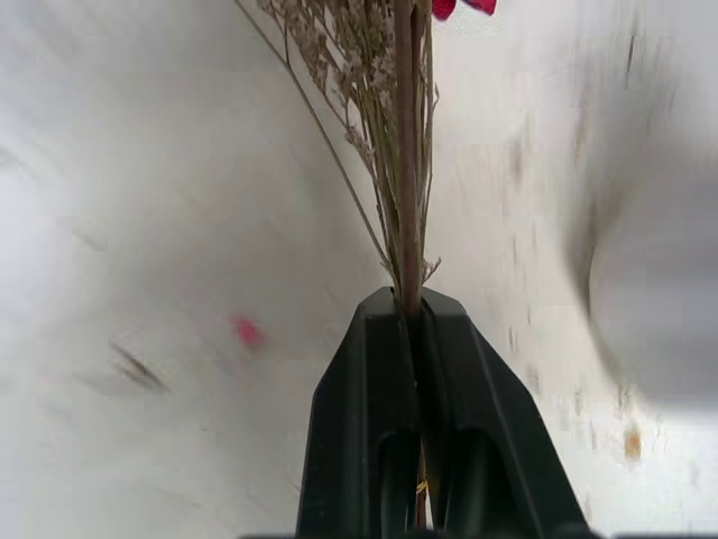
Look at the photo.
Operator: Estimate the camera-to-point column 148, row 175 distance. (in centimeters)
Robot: 11.1
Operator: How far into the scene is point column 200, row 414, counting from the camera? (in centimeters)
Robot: 10.7
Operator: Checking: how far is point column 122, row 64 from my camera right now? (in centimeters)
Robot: 11.3
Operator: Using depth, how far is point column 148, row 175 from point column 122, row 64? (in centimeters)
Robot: 3.0
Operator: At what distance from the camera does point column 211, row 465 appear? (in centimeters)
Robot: 10.6
